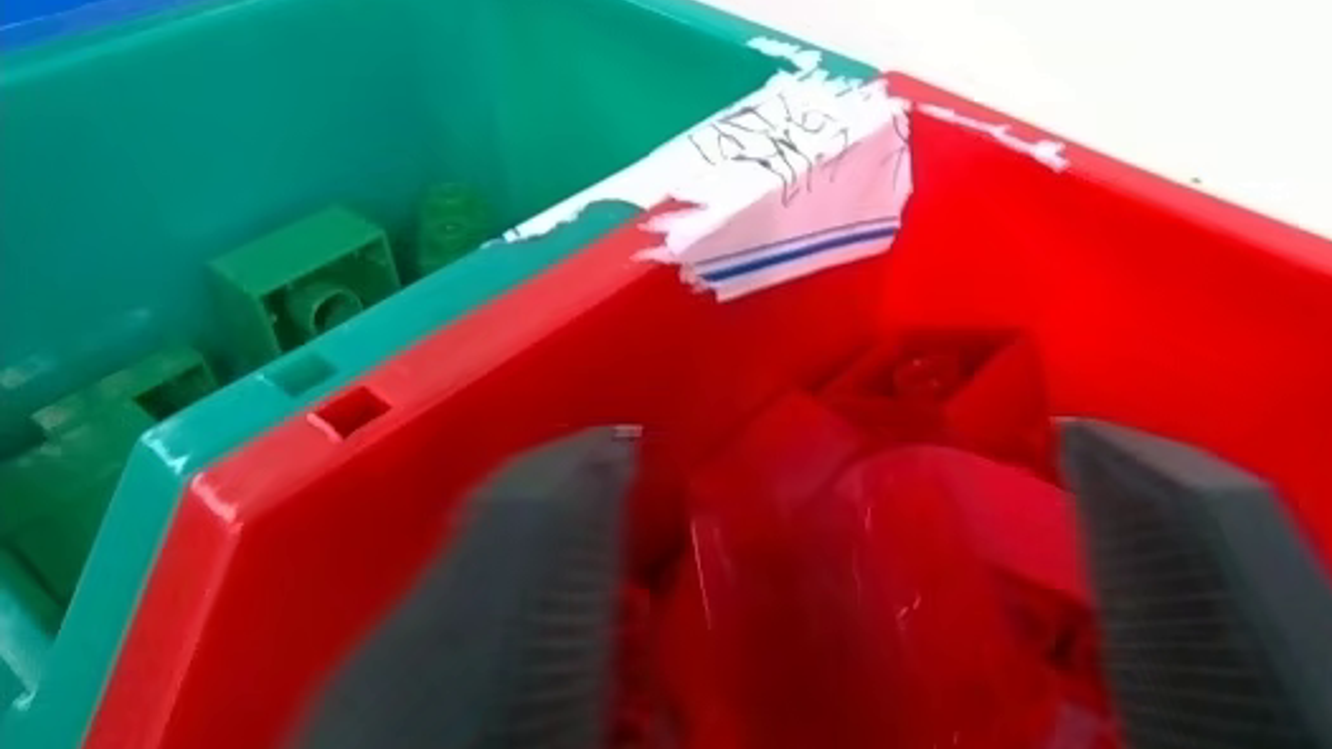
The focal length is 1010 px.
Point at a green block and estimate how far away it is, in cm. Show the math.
Pixel: (313, 272)
Endpoints: (227, 317), (387, 240)
Size in the image = √((387 − 227)² + (317 − 240)²) = 178 px
Real size ≈ 3.7 cm
Distance = focal length × real size / size in the image = 1010 × 3.7 / 178 = 21.0 cm
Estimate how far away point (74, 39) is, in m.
0.191
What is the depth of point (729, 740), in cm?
13.9
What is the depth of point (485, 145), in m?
0.258
